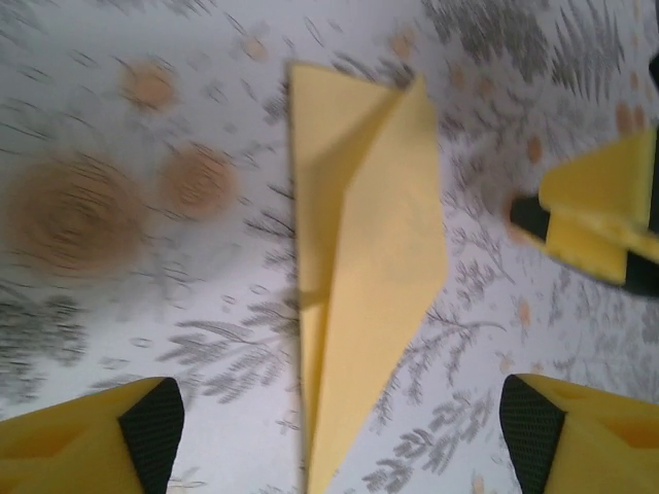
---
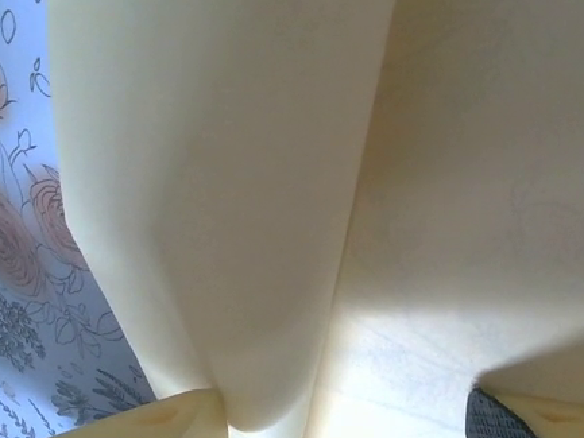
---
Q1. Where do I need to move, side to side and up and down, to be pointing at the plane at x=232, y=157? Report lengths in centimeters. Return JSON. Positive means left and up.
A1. {"left_cm": 2.1, "up_cm": 4.4}

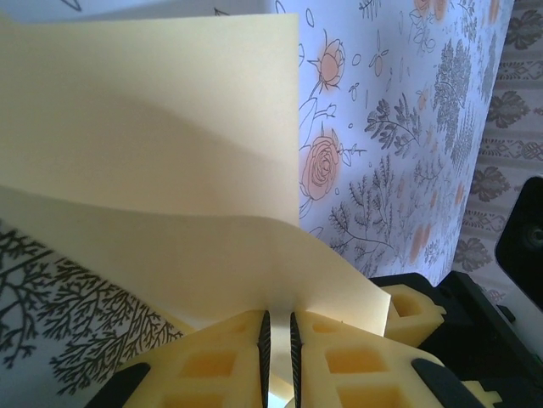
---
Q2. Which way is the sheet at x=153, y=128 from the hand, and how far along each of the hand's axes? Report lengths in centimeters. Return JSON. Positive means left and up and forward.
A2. {"left_cm": 2.7, "up_cm": 5.6, "forward_cm": -0.1}

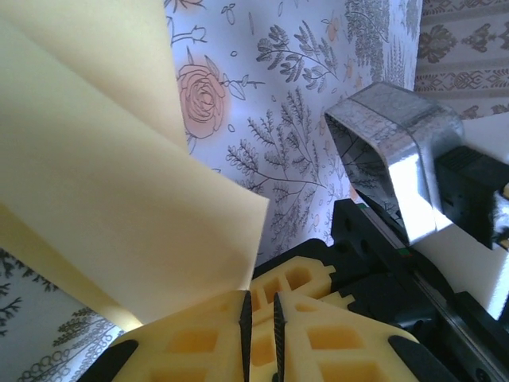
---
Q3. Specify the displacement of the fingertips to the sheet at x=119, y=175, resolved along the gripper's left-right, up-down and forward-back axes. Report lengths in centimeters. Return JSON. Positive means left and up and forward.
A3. {"left_cm": 3.4, "up_cm": 4.3, "forward_cm": -0.2}

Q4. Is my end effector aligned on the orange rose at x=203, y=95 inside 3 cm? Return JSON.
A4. {"estimate": false}

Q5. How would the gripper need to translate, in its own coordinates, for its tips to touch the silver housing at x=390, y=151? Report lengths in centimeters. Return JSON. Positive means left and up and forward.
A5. {"left_cm": -3.3, "up_cm": 4.6, "forward_cm": 0.8}

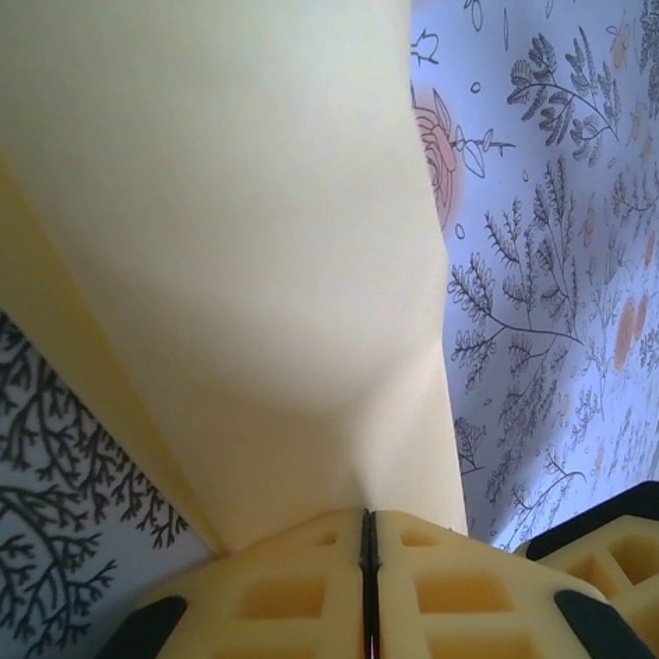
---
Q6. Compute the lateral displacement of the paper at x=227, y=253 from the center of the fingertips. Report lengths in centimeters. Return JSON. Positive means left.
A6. {"left_cm": 1.7}

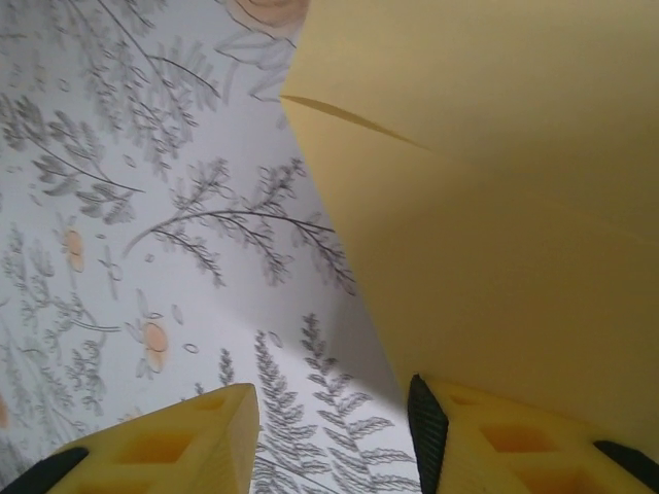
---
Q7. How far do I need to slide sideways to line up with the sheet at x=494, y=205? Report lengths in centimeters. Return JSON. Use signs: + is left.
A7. {"left_cm": -3.0}

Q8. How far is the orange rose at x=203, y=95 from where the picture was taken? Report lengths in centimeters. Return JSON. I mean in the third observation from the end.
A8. {"estimate_cm": 11.4}

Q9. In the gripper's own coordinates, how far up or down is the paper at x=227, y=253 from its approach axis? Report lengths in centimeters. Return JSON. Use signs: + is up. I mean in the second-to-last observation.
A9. {"up_cm": 5.2}

